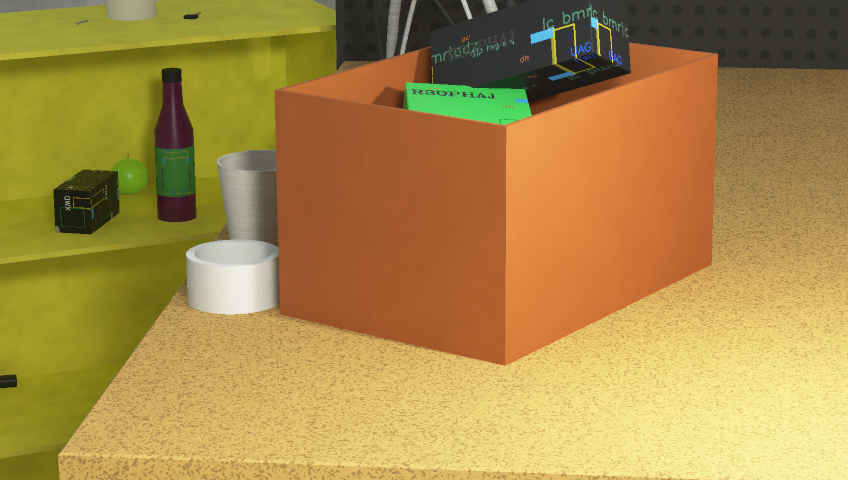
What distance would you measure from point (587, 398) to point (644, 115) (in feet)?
1.12

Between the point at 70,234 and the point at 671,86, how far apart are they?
144.1 cm

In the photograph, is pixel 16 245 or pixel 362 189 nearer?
pixel 362 189

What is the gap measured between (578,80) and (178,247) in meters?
1.63

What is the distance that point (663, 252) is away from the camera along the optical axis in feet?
7.37

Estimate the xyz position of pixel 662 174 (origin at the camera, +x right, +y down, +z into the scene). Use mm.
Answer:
(232, -64, 2218)

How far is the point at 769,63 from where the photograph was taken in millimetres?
3260

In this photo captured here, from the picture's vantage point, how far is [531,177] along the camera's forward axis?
6.636 feet

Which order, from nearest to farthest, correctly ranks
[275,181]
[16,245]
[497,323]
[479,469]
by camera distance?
[479,469] → [497,323] → [275,181] → [16,245]

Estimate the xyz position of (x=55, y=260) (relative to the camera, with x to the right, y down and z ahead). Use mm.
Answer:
(-593, 33, 3662)

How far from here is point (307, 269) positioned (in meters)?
2.15

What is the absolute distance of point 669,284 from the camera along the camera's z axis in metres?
2.27

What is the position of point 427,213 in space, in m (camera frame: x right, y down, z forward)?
(0.003, -0.024, 2.049)

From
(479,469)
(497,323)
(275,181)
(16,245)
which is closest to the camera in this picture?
(479,469)

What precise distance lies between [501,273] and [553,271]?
8.1cm

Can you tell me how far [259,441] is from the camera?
186.2cm

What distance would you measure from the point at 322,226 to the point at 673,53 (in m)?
0.42

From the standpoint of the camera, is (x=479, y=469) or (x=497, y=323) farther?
(x=497, y=323)

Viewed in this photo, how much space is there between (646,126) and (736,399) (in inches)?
13.32

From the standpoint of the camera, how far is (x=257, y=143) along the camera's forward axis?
12.317 feet

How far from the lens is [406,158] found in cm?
204.9

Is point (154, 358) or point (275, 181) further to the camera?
point (275, 181)

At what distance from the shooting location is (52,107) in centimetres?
359.5
